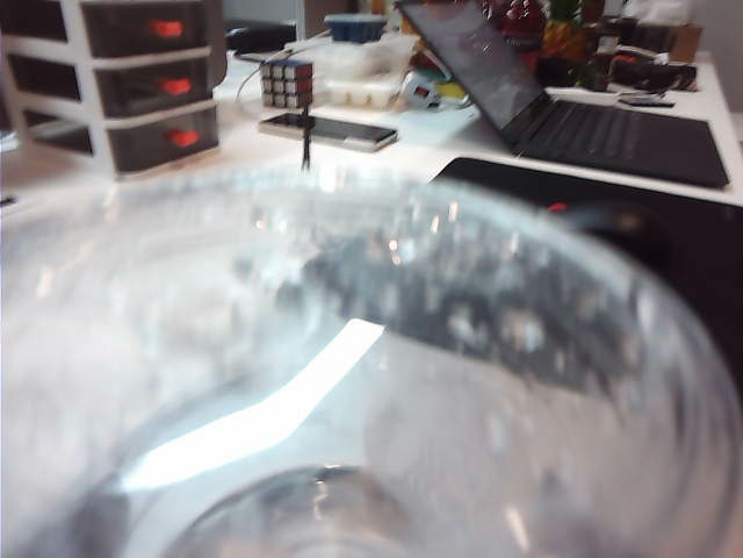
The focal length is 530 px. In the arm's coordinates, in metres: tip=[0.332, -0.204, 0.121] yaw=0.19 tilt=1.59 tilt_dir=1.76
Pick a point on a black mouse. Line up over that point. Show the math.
Black mouse: pixel (630, 227)
Where the gripper would land: below the picture
Offset right in the picture ≈ 0.185 m
Offset up in the picture ≈ 0.287 m
Picture right, in the arm's axes = (cos(yaw), sin(yaw)) = (cos(0.19), sin(0.19)) = (0.982, 0.189)
Picture up, in the arm's axes = (-sin(yaw), cos(yaw)) = (-0.189, 0.982)
Move = offset right * picture right + offset up * picture up = 0.185 * (0.982, 0.189) + 0.287 * (-0.189, 0.982) = (0.127, 0.317) m
New position = tip + move = (0.332, -0.204) + (0.127, 0.317) = (0.459, 0.113) m
Length of the move = sqrt(0.127^2 + 0.317^2) = 0.341 m
Lined up before the move (within 0.02 m)? 0.341 >= 0.02, so no
